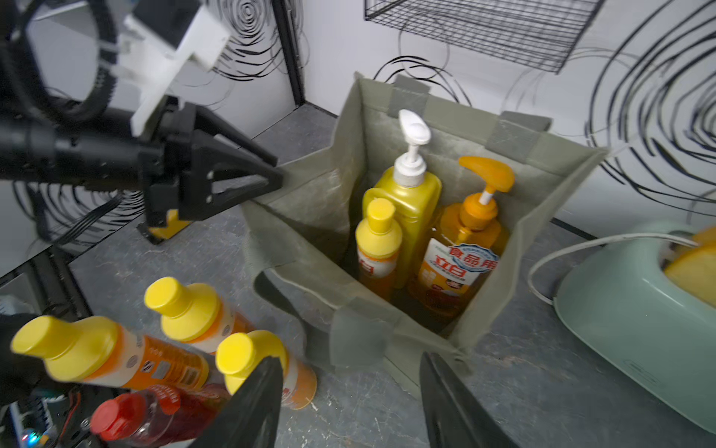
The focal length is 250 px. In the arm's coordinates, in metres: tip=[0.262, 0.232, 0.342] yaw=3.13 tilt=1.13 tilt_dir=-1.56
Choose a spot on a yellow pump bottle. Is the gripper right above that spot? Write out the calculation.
Yellow pump bottle: at (468, 237)
Where the gripper would land: (363, 417)
Offset right in the image ≈ 0.125 m
Offset up in the image ≈ 0.145 m
Image right, in the arm's axes = (cos(yaw), sin(yaw)) = (cos(3.13), sin(3.13)) = (-1.000, 0.012)
Image up, in the arm's axes = (-sin(yaw), cos(yaw)) = (-0.012, -1.000)
Move = offset right · image right + offset up · image up = 0.125 · (-1.000, 0.012) + 0.145 · (-0.012, -1.000) = (-0.127, -0.143) m
New position = tip + move = (0.262, 0.232) + (-0.127, -0.143) = (0.135, 0.089) m
Distance to move = √((-0.127)² + (-0.143)²) = 0.191 m
Lined up (within 0.02 m)? 0.191 ≥ 0.02, so no
